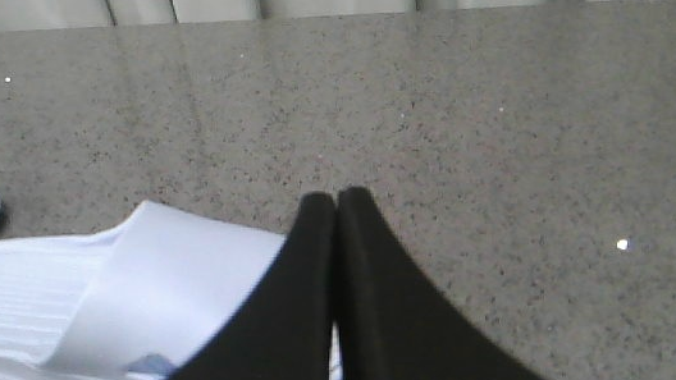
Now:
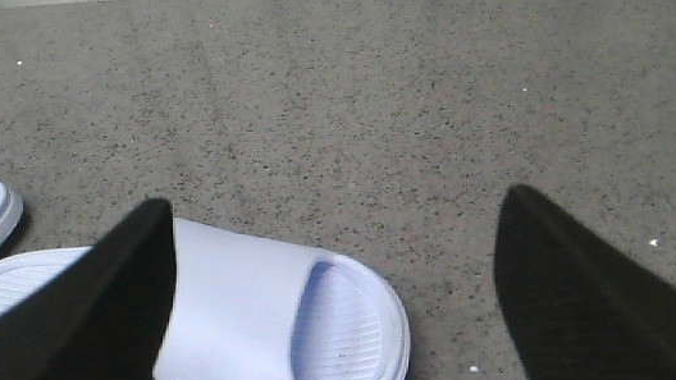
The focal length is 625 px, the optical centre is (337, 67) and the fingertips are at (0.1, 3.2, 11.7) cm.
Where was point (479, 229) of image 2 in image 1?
[453, 231]
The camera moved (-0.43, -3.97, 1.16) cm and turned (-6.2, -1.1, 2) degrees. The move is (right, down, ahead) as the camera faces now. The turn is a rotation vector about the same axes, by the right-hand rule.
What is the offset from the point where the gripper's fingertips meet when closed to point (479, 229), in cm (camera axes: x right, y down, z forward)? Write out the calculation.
Same point in image 1: (453, 231)
Lens distortion: small
Without the rotation = (453, 231) rotated by (6.2, 1.1, -2) degrees = (467, 157)
Shift in y = 157 - 229 = -72 px
Pixels from centre = 157 - 67 = 90 px
Depth = (focal length * move down - pixels from centre * move ahead) / shift = (625 * (-3.97) - 90 * 1.16) / (-72) = (-2481.25 - 104.4) / (-72) = -2585.65 / (-72) = 35.9 cm
Right of the camera = (x - centre x) * depth / focal length = (479 - 337) * 35.9 / 625 = 8.2 cm
Down from the camera = (y - centre y) * depth / focal length = (229 - 67) * 35.9 / 625 = 9.3 cm
From the fingertips = (right, down, depth) - fingertips = (8.2, 9.3, 35.9) - (0.1, 3.2, 11.7) = (8.1, 6.1, 24.2) cm
Between the fingers? no
